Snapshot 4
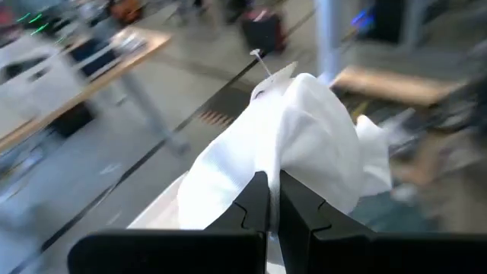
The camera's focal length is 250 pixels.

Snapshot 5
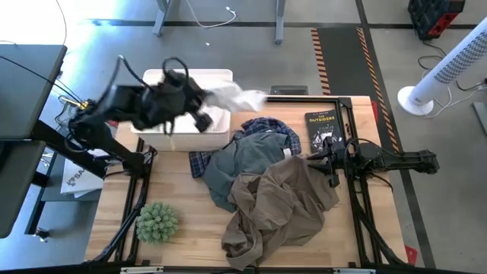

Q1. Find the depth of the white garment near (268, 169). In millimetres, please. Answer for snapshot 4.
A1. 105 millimeters

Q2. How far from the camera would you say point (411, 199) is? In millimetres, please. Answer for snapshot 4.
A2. 505 millimeters

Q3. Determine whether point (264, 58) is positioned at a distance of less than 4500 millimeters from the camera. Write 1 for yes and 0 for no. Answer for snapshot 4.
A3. 1

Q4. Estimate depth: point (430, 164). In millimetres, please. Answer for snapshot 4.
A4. 566 millimeters

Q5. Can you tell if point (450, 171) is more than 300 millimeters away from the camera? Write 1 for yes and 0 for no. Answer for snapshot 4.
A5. 1

